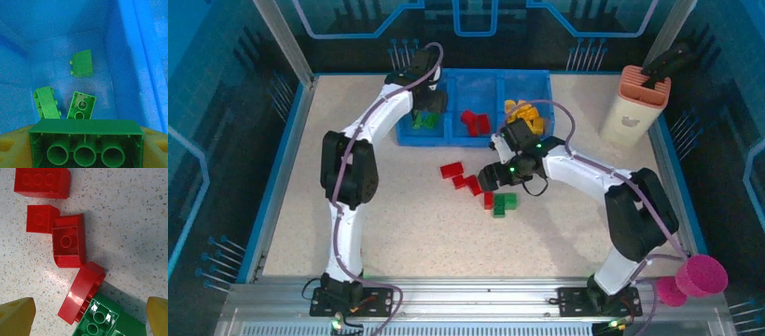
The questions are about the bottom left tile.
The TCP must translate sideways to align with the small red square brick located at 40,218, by 56 mm left.
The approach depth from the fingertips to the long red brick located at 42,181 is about 104 mm.
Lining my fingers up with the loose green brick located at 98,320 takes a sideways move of 9 mm right.
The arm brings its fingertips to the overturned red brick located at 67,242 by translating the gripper 25 mm left, 16 mm up and 74 mm forward.
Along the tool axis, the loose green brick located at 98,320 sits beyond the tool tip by 28 mm.
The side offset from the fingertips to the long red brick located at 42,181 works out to 53 mm left.
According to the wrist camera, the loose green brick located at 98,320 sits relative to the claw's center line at 52 mm down.
